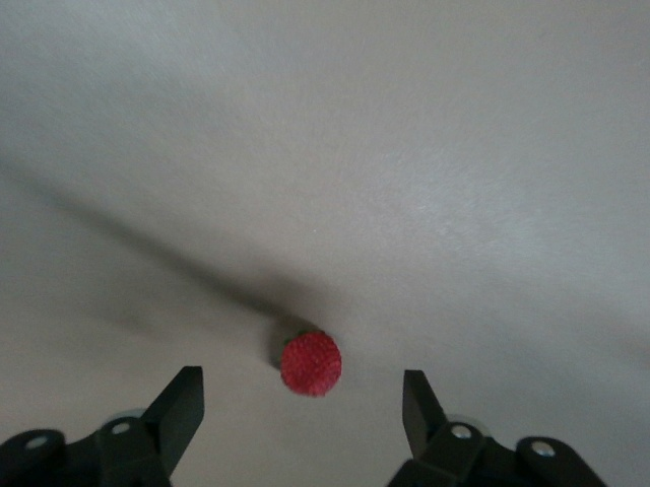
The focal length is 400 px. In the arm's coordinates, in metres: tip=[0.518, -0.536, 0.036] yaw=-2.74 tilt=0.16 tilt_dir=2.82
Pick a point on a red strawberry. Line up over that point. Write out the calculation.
Red strawberry: pixel (311, 362)
Where the gripper would land: (301, 373)
Offset right in the picture ≈ 0.005 m
Offset up in the picture ≈ 0.004 m
Picture right, in the arm's axes = (cos(yaw), sin(yaw)) = (cos(-2.74), sin(-2.74)) = (-0.920, -0.391)
Picture up, in the arm's axes = (-sin(yaw), cos(yaw)) = (0.391, -0.920)
Move = offset right × picture right + offset up × picture up = 0.005 × (-0.920, -0.391) + 0.004 × (0.391, -0.920) = (-0.003, -0.006) m
New position = tip + move = (0.518, -0.536) + (-0.003, -0.006) = (0.515, -0.542) m
Distance to move = √((-0.003)² + (-0.006)²) = 0.007 m
Lined up before moving (within 0.02 m)? 0.007 < 0.02, so yes
